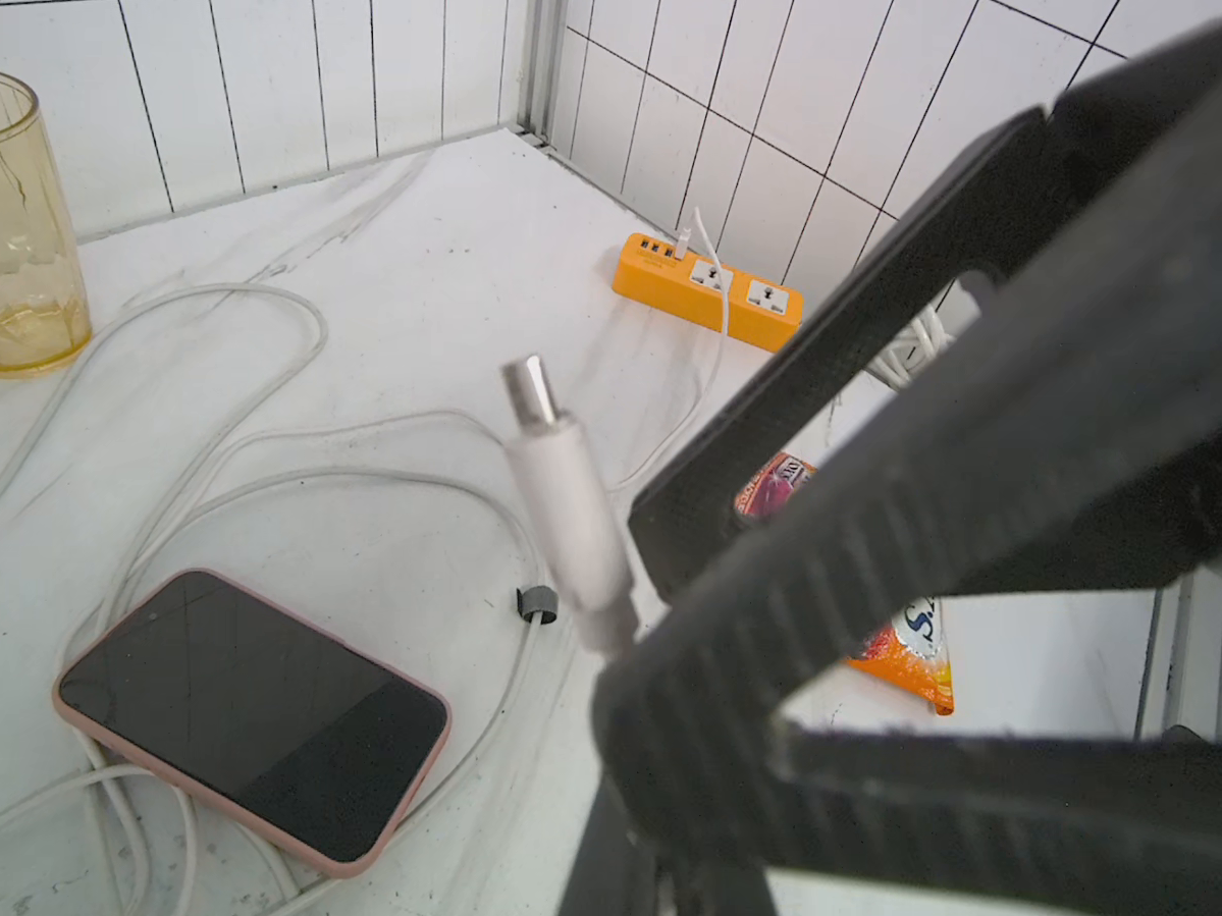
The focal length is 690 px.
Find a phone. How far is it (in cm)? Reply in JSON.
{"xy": [215, 691], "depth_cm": 28.1}
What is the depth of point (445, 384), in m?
0.441
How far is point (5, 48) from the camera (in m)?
0.416
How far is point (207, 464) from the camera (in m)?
0.365
